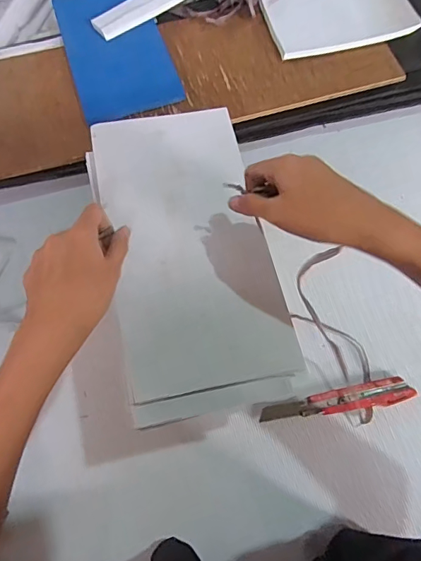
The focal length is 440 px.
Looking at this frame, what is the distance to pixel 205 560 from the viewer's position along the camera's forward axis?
20.69 inches

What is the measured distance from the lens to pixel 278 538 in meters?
0.54

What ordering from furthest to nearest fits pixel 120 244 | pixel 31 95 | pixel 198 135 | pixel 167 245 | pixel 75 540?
pixel 31 95
pixel 75 540
pixel 198 135
pixel 167 245
pixel 120 244

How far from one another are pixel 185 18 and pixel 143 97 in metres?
0.18

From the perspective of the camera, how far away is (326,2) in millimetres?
694

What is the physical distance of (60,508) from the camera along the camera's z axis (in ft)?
1.75

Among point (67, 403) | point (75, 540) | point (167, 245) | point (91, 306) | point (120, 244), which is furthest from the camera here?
point (67, 403)

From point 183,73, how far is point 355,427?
1.829ft

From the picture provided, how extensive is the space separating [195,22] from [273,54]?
0.14 metres

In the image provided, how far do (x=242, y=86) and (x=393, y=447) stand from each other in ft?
1.77

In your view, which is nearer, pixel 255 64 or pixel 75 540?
pixel 75 540

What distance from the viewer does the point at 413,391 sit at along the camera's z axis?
583mm

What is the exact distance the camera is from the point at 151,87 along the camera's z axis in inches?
25.27

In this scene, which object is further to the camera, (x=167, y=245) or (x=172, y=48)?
(x=172, y=48)

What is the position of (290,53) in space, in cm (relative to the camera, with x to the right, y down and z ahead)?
(12.2, -34.8, 66.3)

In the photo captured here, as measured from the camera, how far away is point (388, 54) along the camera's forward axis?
26.38 inches

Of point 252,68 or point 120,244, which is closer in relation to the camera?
point 120,244

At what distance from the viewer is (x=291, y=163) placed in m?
0.32

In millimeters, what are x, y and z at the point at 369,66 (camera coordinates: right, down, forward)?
(241, -327, 667)

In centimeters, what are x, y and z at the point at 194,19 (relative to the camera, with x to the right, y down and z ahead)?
(-2.7, -42.8, 70.1)

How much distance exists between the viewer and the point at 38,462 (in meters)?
0.55

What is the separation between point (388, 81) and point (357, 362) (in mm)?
418

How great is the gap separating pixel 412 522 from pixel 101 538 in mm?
365
